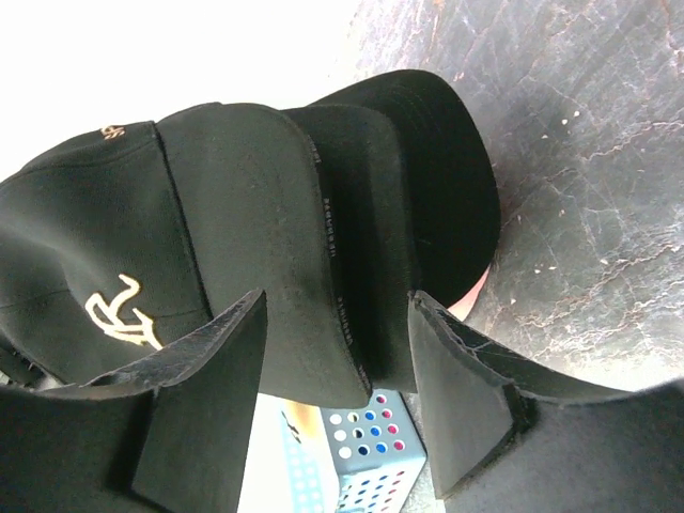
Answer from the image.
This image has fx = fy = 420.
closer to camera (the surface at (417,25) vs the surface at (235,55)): The surface at (417,25).
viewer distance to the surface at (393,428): 35.0 cm.
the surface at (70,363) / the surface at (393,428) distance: 24.4 cm.
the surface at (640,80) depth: 16.9 cm.
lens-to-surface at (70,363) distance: 23.0 cm.
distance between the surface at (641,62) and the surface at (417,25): 21.9 cm.
